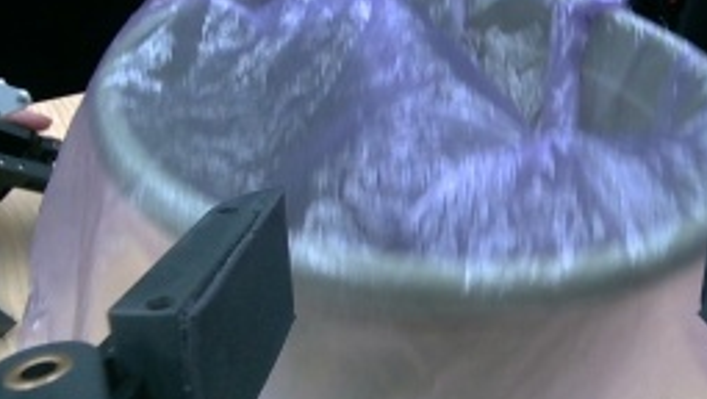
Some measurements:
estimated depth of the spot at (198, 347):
7 cm
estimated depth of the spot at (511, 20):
28 cm
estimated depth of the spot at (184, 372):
7 cm
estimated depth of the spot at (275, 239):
9 cm
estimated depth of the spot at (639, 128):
24 cm
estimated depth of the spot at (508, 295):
13 cm
